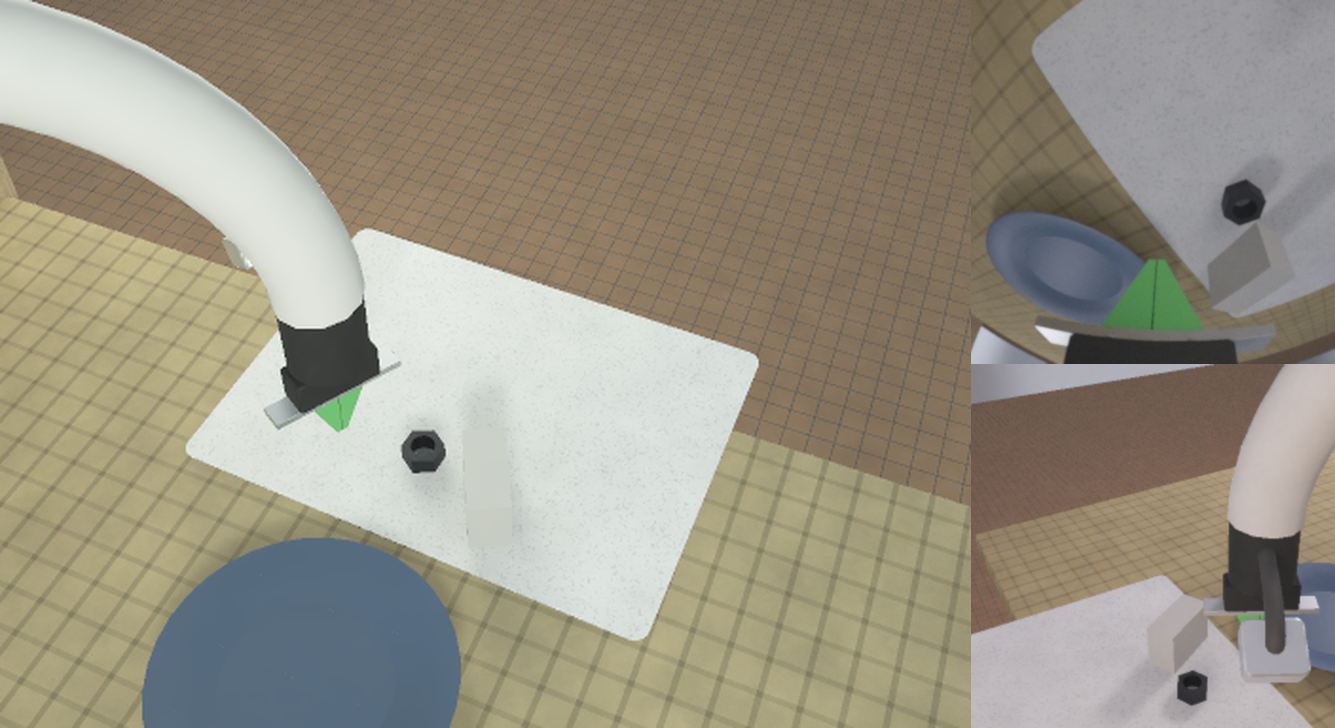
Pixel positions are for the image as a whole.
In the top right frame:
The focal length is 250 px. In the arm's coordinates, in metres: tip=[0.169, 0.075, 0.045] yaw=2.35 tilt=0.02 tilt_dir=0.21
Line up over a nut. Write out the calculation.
Nut: pixel (1246, 209)
Where the gripper would land: (1164, 184)
Error right in the image: about 0.070 m
Error up in the image: about -0.020 m
Image right, in the arm's axes = (cos(yaw), sin(yaw)) = (cos(2.35), sin(2.35)) = (-0.703, 0.711)
Image up, in the arm's axes = (-sin(yaw), cos(yaw)) = (-0.711, -0.703)
Move = error right * image right + error up * image up = 0.070 * (-0.703, 0.711) + (-0.020) * (-0.711, -0.703) = (-0.035, 0.064) m
Target = tip + move = (0.169, 0.075) + (-0.035, 0.064) = (0.134, 0.139) m
Distance to move = sqrt((-0.035)^2 + 0.064^2) = 0.073 m
Lined up before moving (within 0.02 m)? 0.073 >= 0.02, so no
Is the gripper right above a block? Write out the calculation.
Block: pixel (1248, 270)
Where the gripper would land: (1164, 184)
Error right in the image: about 0.073 m
Error up in the image: about -0.060 m
Image right, in the arm's axes = (cos(yaw), sin(yaw)) = (cos(2.35), sin(2.35)) = (-0.703, 0.711)
Image up, in the arm's axes = (-sin(yaw), cos(yaw)) = (-0.711, -0.703)
Move = error right * image right + error up * image up = 0.073 * (-0.703, 0.711) + (-0.060) * (-0.711, -0.703) = (-0.009, 0.094) m
Target = tip + move = (0.169, 0.075) + (-0.009, 0.094) = (0.160, 0.169) m
Distance to move = sqrt((-0.009)^2 + 0.094^2) = 0.094 m
Lined up (within 0.02 m)? 0.094 >= 0.02, so no
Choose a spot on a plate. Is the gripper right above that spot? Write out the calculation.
Plate: pixel (1062, 264)
Where the gripper would land: (1164, 184)
Error right in the image: about -0.125 m
Error up in the image: about -0.115 m
Image right, in the arm's axes = (cos(yaw), sin(yaw)) = (cos(2.35), sin(2.35)) = (-0.703, 0.711)
Image up, in the arm's axes = (-sin(yaw), cos(yaw)) = (-0.711, -0.703)
Move = error right * image right + error up * image up = -0.125 * (-0.703, 0.711) + (-0.115) * (-0.711, -0.703) = (0.170, -0.008) m
Target = tip + move = (0.169, 0.075) + (0.170, -0.008) = (0.339, 0.067) m
Distance to move = sqrt(0.170^2 + (-0.008)^2) = 0.170 m
Lined up (within 0.02 m)? 0.170 >= 0.02, so no
